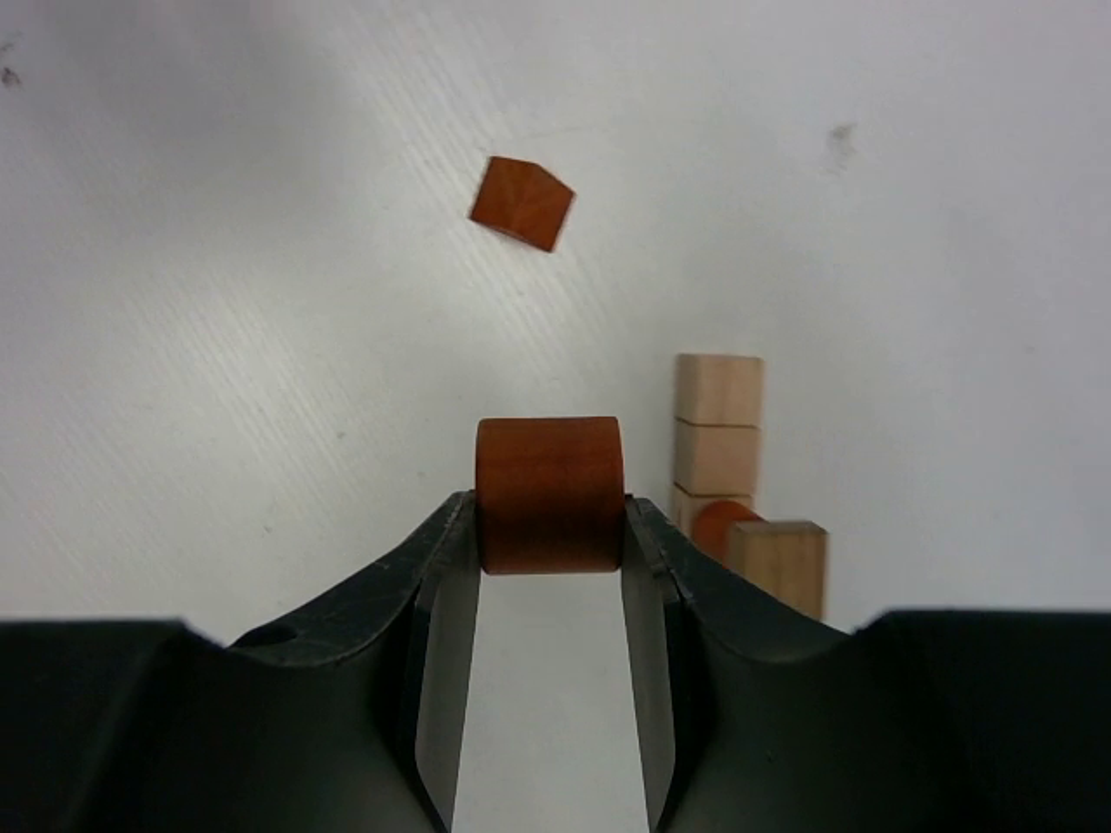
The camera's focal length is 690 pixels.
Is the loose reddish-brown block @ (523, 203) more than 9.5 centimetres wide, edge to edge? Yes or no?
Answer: No.
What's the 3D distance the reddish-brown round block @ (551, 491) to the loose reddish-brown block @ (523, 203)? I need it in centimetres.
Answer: Approx. 17.7 centimetres.
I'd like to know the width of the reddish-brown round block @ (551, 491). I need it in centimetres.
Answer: Approx. 3.0 centimetres.
